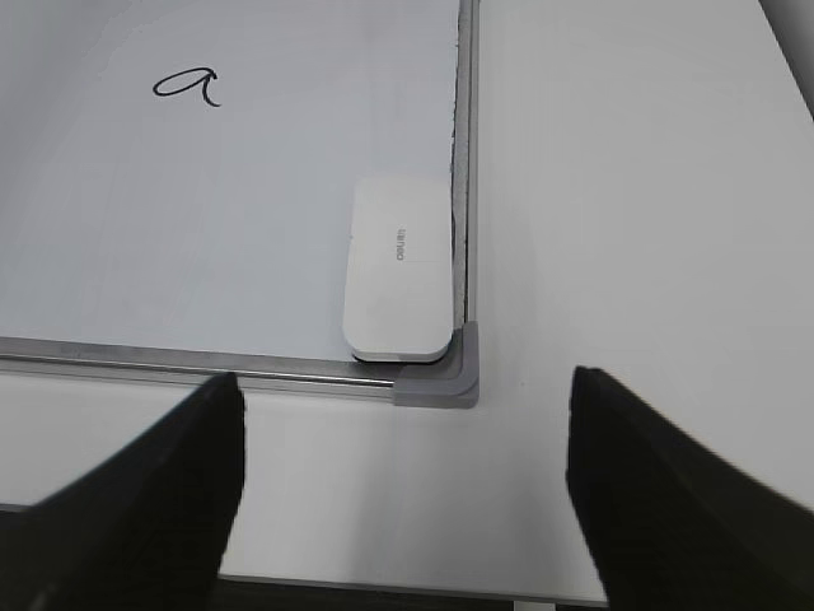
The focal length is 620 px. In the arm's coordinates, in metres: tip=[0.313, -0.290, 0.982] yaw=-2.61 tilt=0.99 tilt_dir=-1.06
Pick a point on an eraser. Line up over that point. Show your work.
Eraser: pixel (400, 267)
Spot straight below the gripper: (384, 570)
Gap right in the image ≈ 0.009 m
Gap up in the image ≈ 0.155 m
Image right, in the arm's axes = (cos(yaw), sin(yaw)) = (cos(-2.61), sin(-2.61)) = (-0.862, -0.507)
Image up, in the arm's axes = (-sin(yaw), cos(yaw)) = (0.507, -0.862)
Move = gap right × image right + gap up × image up = 0.009 × (-0.862, -0.507) + 0.155 × (0.507, -0.862) = (0.071, -0.138) m
New position = tip + move = (0.313, -0.290) + (0.071, -0.138) = (0.384, -0.428) m
Length of the move = √(0.071² + (-0.138)²) = 0.155 m
Lined up before the move (within 0.02 m)? 0.155 ≥ 0.02, so no
